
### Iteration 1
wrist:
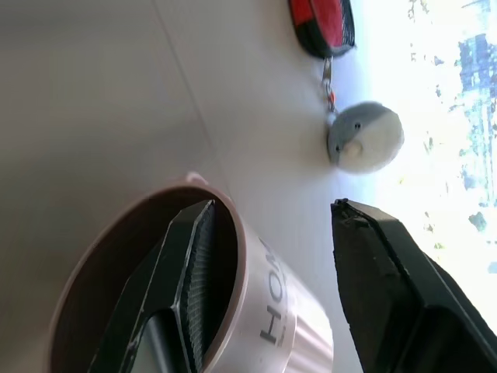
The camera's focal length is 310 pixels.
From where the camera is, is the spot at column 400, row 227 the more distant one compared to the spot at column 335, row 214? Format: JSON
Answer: {"answer": false}
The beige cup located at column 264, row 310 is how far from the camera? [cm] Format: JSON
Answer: {"answer_cm": 9.2}
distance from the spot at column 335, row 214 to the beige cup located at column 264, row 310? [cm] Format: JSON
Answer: {"answer_cm": 3.8}

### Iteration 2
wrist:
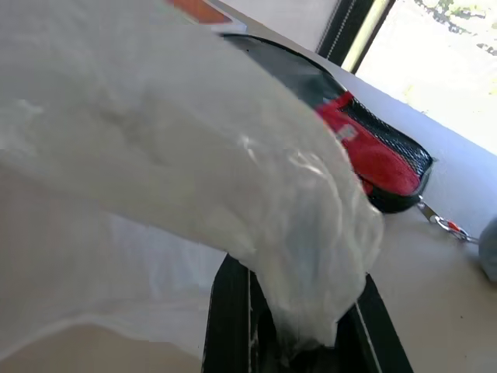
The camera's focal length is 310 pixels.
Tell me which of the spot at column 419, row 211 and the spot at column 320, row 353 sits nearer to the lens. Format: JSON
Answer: {"answer": "spot at column 320, row 353"}
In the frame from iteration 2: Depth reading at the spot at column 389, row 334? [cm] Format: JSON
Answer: {"answer_cm": 5.9}
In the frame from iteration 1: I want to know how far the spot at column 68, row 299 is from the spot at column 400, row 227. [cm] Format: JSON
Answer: {"answer_cm": 9.8}
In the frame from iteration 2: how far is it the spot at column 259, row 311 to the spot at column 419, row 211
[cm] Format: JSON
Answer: {"answer_cm": 25.1}
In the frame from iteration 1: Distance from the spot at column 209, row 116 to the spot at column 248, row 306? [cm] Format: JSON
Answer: {"answer_cm": 13.3}
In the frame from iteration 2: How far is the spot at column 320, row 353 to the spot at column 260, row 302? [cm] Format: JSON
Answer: {"answer_cm": 1.5}
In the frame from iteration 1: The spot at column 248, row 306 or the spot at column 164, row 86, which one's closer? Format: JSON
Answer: {"answer": "spot at column 248, row 306"}
